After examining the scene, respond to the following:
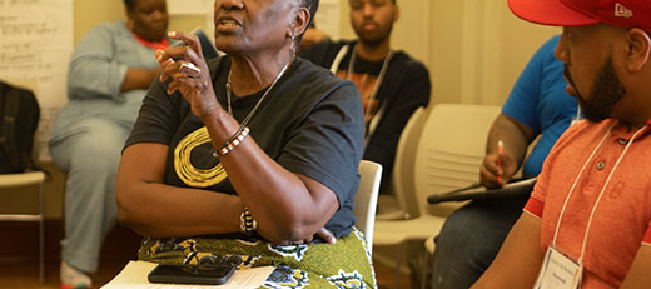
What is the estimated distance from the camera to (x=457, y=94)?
5.87 metres

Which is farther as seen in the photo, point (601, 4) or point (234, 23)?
point (234, 23)

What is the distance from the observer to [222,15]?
8.05 ft

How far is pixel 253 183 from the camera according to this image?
213 centimetres

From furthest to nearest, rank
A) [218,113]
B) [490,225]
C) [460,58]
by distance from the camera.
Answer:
[460,58], [490,225], [218,113]

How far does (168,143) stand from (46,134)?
359 cm

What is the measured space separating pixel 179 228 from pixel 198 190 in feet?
0.32

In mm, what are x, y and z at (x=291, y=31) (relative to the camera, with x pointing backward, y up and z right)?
(-2549, 279, -86)

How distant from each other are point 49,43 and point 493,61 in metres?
2.51

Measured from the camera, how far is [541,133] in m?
3.68

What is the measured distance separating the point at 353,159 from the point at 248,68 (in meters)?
0.37

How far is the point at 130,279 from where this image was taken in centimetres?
227

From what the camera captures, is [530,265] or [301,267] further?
[301,267]

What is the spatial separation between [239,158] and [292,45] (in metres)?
0.55

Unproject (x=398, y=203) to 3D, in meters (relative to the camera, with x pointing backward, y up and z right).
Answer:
(-4.50, -0.26, 0.32)

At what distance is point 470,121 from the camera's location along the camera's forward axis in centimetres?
426

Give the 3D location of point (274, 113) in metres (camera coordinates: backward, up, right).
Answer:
(-2.43, 0.07, -0.12)

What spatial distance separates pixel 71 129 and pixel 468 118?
2226mm

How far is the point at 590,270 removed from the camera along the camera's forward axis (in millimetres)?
1575

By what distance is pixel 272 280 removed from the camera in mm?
2226

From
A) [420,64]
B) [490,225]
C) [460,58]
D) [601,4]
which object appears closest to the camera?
[601,4]

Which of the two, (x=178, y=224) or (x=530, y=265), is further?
(x=178, y=224)

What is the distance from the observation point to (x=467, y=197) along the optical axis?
335cm
